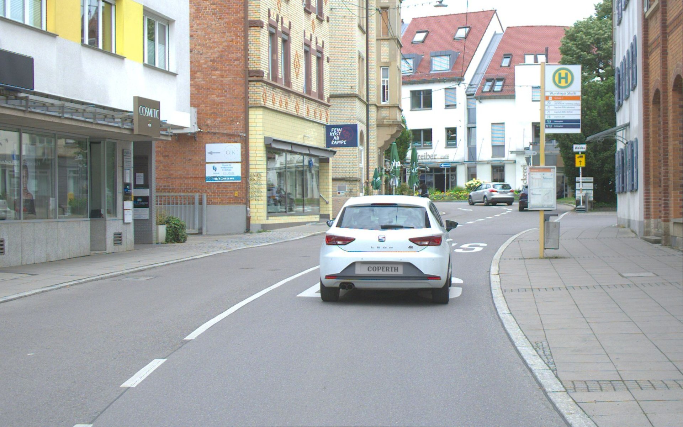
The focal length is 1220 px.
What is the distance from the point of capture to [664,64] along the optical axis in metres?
30.2

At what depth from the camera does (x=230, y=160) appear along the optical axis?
131ft

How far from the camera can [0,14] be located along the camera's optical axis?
2168 centimetres

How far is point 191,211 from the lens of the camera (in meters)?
40.2

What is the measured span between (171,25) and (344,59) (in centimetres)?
2402

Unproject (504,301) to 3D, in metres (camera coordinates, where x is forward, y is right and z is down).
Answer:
(16.75, 2.28, 1.26)

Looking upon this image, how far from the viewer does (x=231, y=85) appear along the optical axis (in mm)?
39982

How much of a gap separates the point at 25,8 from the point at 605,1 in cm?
5853

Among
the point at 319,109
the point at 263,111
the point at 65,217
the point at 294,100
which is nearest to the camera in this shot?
the point at 65,217

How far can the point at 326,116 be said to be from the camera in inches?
1858

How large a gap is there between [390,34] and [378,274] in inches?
1830

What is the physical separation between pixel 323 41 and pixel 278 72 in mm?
6574

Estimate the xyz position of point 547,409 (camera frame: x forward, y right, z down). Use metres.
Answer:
(8.94, 1.53, 1.46)

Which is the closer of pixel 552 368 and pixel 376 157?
pixel 552 368

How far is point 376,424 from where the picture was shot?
323 inches

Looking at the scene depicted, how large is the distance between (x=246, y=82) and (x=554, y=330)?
27560 mm

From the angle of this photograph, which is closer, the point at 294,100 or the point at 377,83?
the point at 294,100

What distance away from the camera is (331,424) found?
8252mm

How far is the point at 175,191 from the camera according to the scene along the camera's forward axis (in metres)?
40.2

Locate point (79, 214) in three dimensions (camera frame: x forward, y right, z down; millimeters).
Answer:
(27049, -5772, 110)

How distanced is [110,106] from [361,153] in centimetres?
2910

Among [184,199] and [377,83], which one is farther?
[377,83]

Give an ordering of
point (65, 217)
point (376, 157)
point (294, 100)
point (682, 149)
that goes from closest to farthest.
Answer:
point (65, 217) → point (682, 149) → point (294, 100) → point (376, 157)
